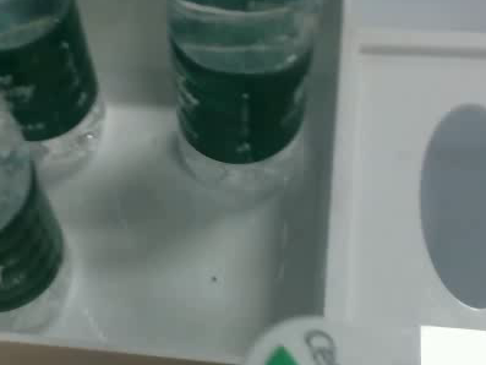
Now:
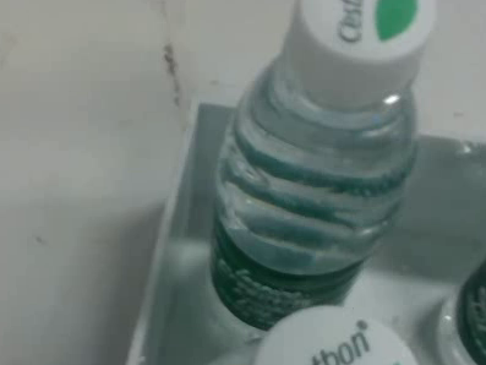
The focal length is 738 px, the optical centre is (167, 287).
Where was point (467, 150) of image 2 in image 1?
out of view
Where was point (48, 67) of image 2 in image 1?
out of view
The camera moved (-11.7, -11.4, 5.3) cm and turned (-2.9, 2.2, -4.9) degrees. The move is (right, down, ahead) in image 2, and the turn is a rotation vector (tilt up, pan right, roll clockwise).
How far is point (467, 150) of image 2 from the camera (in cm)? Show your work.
Same point in image 1: out of view, so can't triangulate
Depth ≈ 29.0 cm
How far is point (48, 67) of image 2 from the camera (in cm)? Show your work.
Same point in image 1: out of view, so can't triangulate
Depth ≈ 40.0 cm
